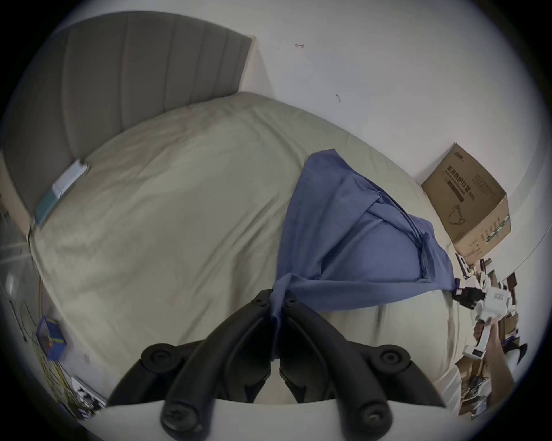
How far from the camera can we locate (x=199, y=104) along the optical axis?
18.16 inches

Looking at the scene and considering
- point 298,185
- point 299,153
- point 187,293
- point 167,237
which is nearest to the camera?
point 187,293

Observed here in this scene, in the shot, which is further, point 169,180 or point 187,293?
point 169,180

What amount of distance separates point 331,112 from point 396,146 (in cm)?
50.1

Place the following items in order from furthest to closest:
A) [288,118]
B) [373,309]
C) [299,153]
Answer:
[288,118] > [299,153] > [373,309]

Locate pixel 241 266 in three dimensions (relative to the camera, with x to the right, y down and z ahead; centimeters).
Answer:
(-3.9, 5.0, 17.4)

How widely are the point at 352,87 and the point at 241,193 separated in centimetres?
98.0

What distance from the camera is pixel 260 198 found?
248 mm

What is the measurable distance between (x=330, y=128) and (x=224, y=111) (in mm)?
523

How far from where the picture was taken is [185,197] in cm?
20.4

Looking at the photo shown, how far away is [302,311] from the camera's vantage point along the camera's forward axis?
3.01 inches

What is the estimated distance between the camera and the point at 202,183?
23.0cm

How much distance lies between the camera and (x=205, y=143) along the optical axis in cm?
29.9

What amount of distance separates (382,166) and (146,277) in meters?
0.90

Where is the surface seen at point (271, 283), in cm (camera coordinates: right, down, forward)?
(-0.5, 6.9, 17.2)

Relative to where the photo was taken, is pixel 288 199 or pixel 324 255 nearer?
pixel 324 255

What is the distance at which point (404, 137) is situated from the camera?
77.0 centimetres

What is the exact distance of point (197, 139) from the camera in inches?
11.88

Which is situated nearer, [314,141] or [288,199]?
[288,199]

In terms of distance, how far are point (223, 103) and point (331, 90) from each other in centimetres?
63.6

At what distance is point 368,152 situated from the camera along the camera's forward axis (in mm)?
703

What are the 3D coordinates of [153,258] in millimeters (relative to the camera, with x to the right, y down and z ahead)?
(-133, 41, 141)

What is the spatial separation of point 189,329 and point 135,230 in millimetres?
131
